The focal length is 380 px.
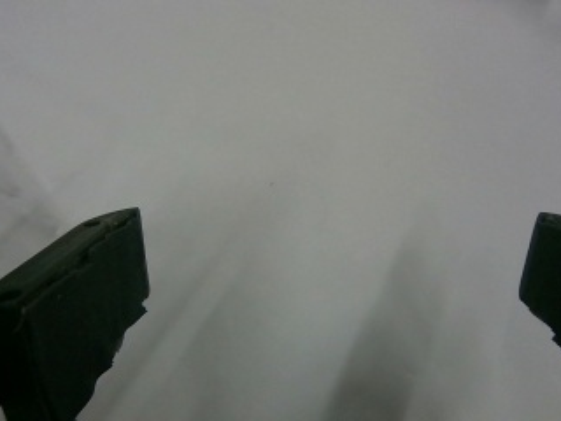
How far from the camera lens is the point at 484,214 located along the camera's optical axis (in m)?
0.158

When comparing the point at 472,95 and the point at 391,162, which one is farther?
the point at 472,95

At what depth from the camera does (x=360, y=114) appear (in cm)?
17.9

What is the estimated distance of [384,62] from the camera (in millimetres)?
201

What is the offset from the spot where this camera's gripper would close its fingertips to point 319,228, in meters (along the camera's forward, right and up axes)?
(0.032, 0.000, 0.001)

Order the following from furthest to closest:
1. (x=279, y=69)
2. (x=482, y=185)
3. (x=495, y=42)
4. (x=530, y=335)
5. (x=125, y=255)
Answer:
(x=495, y=42), (x=279, y=69), (x=482, y=185), (x=530, y=335), (x=125, y=255)

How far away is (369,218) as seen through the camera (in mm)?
150

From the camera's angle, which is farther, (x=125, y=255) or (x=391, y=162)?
(x=391, y=162)

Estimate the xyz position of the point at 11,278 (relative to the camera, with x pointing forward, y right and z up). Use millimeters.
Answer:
(63, -44, -11)

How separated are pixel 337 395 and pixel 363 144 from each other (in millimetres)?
104

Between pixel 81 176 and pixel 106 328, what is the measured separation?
8.8cm

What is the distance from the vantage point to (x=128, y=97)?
167 millimetres

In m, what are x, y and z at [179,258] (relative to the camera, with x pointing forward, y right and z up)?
(0.133, -0.035, -0.017)

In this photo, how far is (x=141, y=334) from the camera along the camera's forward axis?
0.390ft

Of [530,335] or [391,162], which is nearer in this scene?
[530,335]

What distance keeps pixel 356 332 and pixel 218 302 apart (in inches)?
1.86

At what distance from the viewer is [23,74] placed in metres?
0.167

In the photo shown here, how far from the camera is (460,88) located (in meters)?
0.198

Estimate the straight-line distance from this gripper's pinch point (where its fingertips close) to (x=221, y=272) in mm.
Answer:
42

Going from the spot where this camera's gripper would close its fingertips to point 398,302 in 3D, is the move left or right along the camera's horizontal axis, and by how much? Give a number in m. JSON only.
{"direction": "right", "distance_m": 0.027}

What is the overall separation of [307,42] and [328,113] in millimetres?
51

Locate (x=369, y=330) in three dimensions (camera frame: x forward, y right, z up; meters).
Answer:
(0.128, 0.030, -0.041)

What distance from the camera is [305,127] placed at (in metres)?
0.171

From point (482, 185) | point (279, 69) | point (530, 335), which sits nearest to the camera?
point (530, 335)

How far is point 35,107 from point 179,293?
0.101m

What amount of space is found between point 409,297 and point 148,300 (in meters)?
0.090

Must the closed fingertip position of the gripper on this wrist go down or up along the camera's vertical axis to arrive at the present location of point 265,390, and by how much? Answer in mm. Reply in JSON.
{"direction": "down", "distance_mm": 47}
